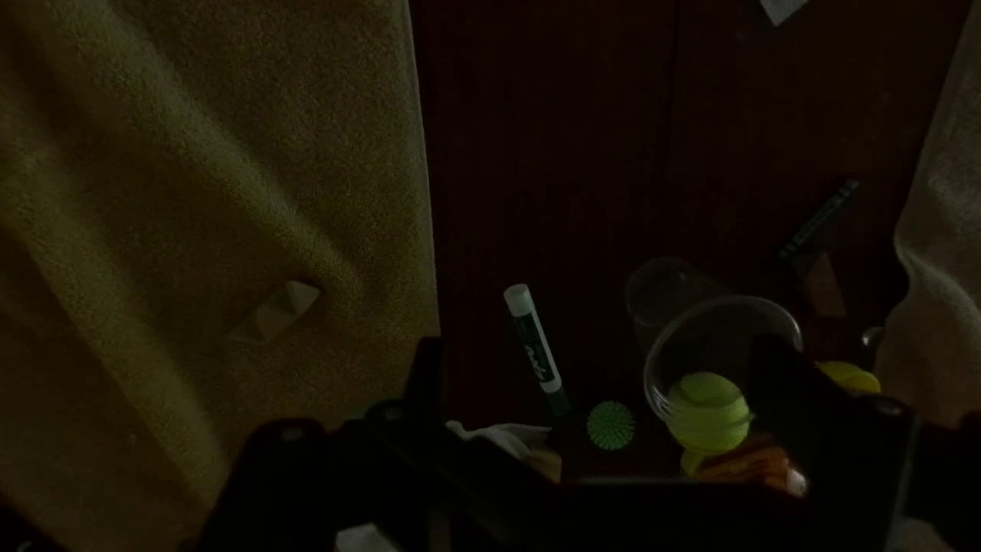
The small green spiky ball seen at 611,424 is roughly 0.041 m across.
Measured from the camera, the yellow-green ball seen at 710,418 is 0.425 m away.
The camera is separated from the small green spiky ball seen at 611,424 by 0.458 m.
